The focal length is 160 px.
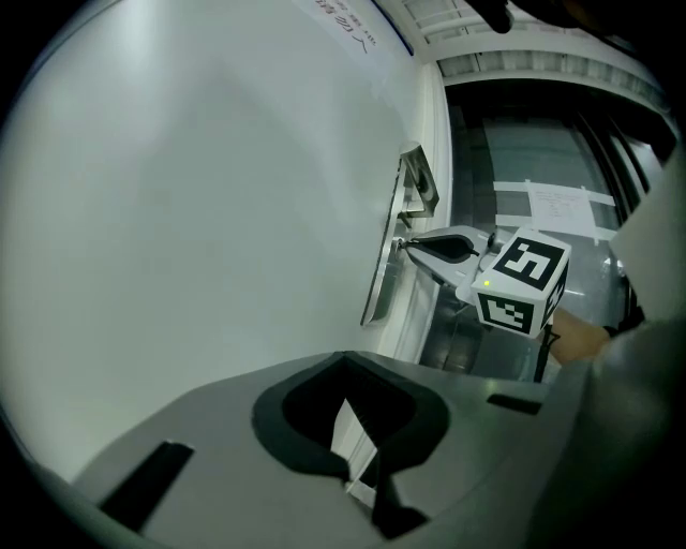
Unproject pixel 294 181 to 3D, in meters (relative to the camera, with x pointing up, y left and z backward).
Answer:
(0.078, 0.041, -0.124)

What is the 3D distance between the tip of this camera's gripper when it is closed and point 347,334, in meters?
0.104

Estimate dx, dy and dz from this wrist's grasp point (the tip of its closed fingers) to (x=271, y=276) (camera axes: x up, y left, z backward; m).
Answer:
(0.051, 0.066, -0.014)

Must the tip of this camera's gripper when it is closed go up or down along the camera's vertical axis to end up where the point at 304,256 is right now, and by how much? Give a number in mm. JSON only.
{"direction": "up", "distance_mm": 69}

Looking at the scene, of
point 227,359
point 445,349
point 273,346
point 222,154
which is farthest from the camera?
point 445,349

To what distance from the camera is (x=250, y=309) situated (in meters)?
0.114

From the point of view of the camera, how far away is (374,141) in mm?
193

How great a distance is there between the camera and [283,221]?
0.124 m

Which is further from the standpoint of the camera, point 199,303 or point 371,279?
point 371,279

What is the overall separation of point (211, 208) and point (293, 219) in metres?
0.063

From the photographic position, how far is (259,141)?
95mm

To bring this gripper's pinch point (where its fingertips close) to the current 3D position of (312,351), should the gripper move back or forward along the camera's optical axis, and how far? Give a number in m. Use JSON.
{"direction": "forward", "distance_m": 0.058}

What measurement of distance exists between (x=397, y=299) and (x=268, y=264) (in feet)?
0.761

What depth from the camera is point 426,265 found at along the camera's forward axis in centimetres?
20.5

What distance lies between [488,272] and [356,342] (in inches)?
7.38

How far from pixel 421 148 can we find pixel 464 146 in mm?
852

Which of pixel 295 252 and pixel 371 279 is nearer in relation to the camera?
pixel 295 252

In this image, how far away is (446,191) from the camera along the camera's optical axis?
346mm

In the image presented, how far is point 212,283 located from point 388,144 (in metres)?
0.303

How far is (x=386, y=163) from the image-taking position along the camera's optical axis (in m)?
0.222

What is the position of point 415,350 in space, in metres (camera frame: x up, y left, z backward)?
(-0.164, -0.154, -0.309)

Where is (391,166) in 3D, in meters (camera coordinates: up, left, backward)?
(0.178, -0.081, -0.235)

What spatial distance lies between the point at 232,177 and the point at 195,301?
0.288 feet

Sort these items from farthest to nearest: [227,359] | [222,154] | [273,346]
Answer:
1. [273,346]
2. [227,359]
3. [222,154]

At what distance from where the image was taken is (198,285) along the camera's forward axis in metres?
0.085

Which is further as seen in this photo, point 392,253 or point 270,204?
point 392,253

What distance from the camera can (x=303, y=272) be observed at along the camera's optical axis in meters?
0.147
